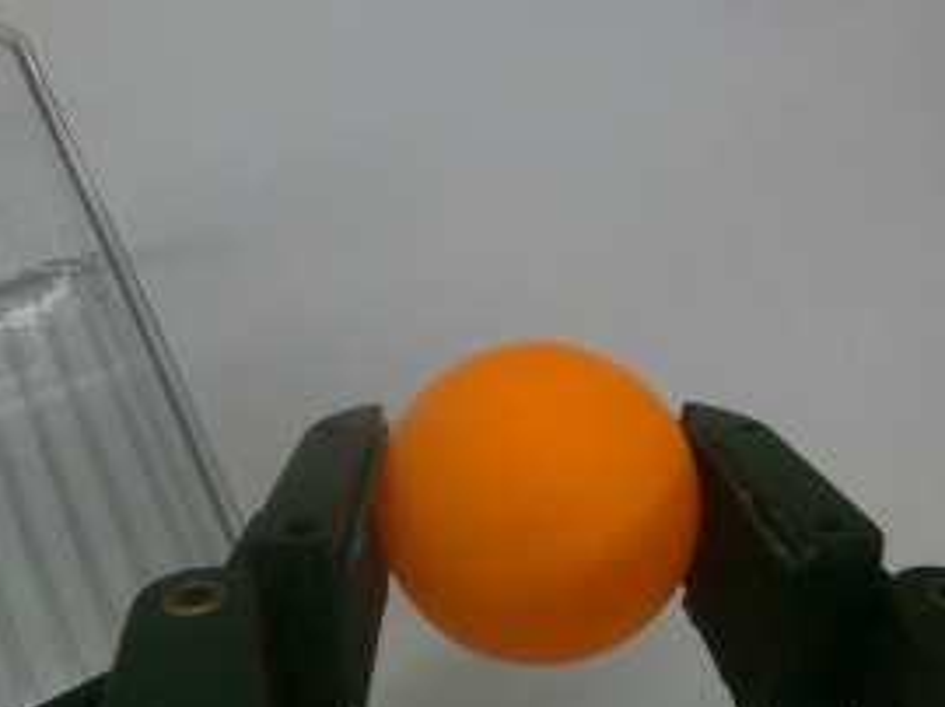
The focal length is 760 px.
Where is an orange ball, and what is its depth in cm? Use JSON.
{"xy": [537, 505], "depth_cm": 7.8}
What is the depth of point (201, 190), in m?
0.234
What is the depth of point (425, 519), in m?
0.083
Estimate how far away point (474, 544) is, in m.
0.080
